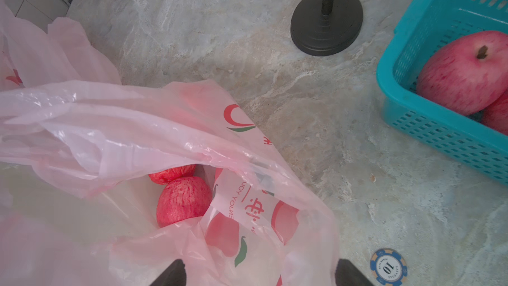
**Question:** From the camera's perspective, if the gripper moves sideways to knock the red apple at (468, 73) aside, is the gripper side farthest from the red apple at (468, 73) its left or right?
**Answer:** Left.

**Question:** If this photo were cropped to just its left half, would most of the teal basket at (451, 10) survive the crop?
**Answer:** No.

